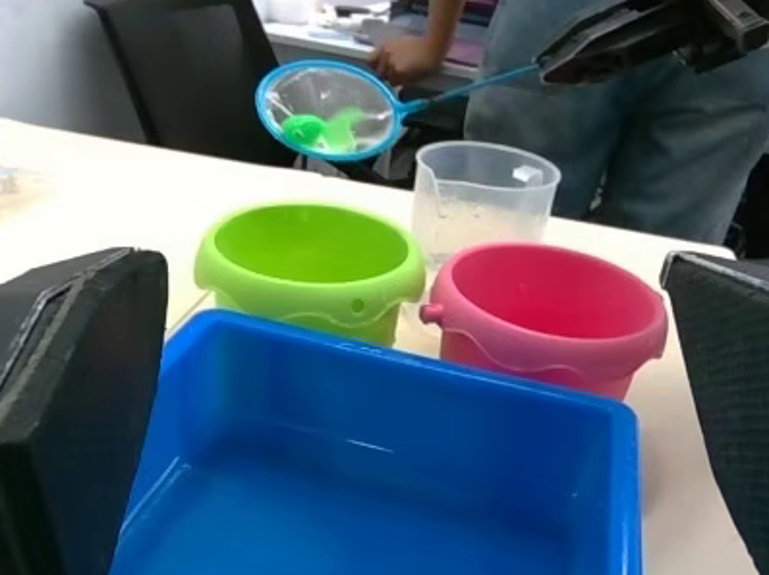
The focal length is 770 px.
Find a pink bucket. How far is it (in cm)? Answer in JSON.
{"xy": [541, 313], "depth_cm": 42.5}
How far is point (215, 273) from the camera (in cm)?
35.8
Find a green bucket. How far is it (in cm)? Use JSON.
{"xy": [323, 267], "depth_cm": 43.9}
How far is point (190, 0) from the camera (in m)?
1.129
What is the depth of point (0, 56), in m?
0.828
